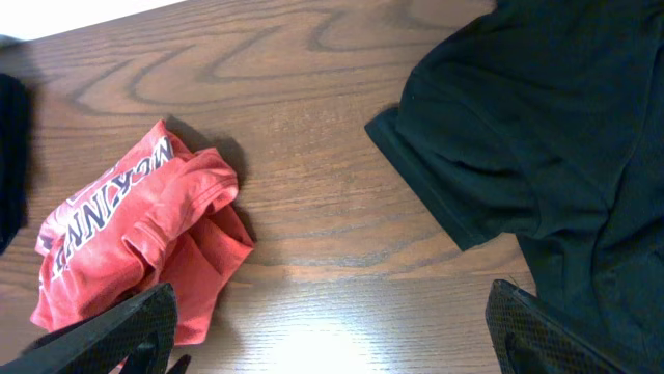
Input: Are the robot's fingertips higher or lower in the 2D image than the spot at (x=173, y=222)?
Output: lower
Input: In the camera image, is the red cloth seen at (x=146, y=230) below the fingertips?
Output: no
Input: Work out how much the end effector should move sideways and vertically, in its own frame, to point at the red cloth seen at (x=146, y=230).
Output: left 158 mm and down 83 mm
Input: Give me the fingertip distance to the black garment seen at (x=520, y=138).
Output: approximately 276 mm
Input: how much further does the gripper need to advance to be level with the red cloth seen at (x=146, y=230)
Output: approximately 173 mm
